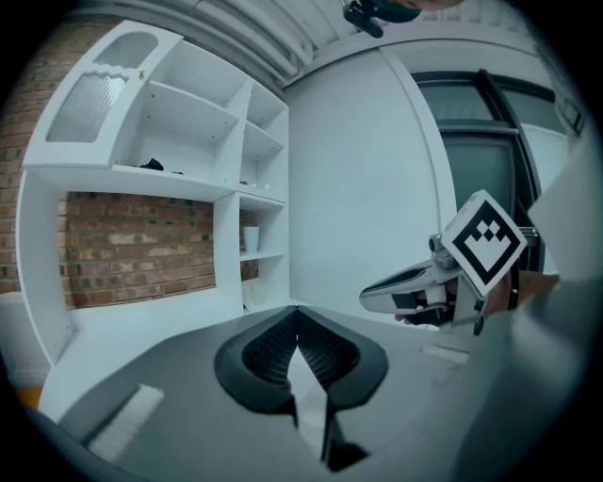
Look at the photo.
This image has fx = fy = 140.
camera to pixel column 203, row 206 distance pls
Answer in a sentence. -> I'd say 66.5 cm.
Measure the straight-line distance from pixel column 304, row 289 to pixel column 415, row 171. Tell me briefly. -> 107.9 cm or so.
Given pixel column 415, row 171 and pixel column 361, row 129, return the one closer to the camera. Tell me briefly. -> Pixel column 415, row 171, it seems.
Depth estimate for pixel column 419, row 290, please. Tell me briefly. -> Looks like 12.0 cm.
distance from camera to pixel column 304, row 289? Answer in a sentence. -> Its depth is about 106.3 cm.
